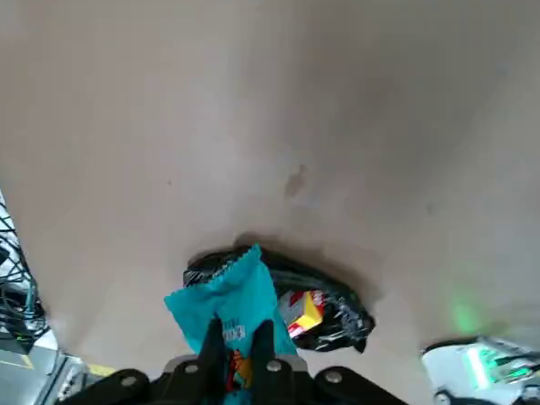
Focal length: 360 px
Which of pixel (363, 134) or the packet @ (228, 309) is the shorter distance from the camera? The packet @ (228, 309).
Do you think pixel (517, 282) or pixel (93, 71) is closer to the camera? Pixel (93, 71).
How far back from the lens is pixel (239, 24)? 38.1 cm.
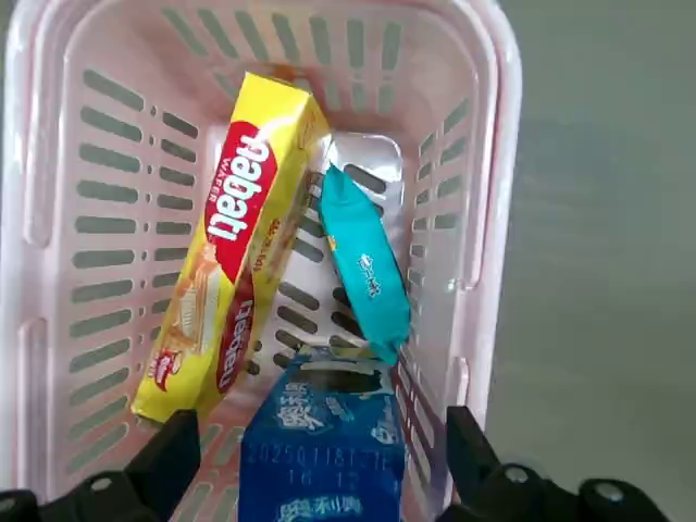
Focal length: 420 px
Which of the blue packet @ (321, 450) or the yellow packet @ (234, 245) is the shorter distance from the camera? The blue packet.
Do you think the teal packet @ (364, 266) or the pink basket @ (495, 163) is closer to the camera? The pink basket.
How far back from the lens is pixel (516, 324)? 31.4 cm.
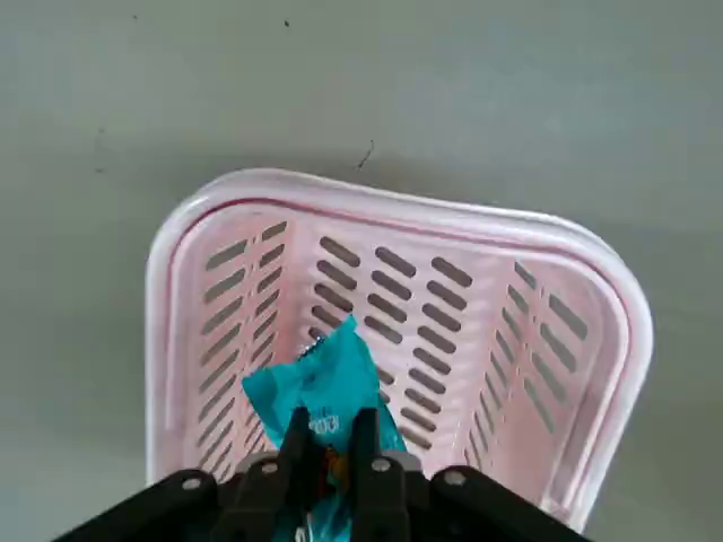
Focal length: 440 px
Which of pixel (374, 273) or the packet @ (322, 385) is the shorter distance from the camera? The packet @ (322, 385).
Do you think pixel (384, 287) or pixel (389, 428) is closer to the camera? Pixel (389, 428).
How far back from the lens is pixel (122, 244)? 33.7 cm.
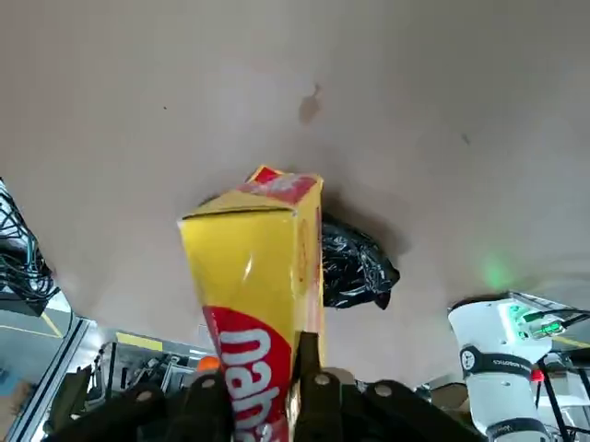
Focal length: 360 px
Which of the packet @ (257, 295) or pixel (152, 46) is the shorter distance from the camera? The packet @ (257, 295).
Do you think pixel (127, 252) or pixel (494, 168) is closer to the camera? Pixel (494, 168).
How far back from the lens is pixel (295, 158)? 51.5 cm.
